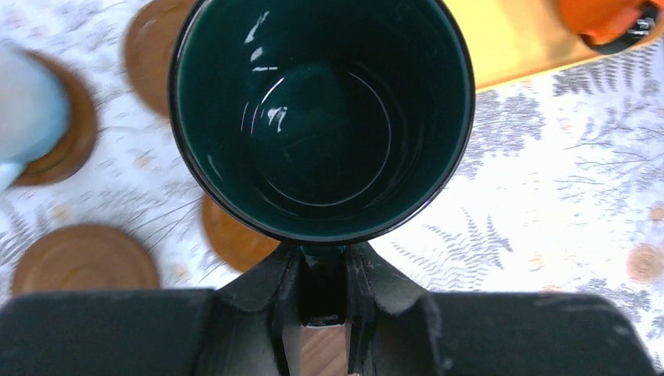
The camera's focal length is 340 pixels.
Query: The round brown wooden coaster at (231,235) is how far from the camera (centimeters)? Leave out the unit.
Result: 28.3
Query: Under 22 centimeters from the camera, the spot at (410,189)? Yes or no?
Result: yes
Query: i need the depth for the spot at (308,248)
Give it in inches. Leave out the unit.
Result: 4.2
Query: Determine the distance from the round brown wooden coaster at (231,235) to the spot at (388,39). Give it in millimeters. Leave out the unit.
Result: 212
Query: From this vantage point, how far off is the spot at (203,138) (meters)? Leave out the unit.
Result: 0.110
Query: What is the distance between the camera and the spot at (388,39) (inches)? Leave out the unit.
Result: 5.0
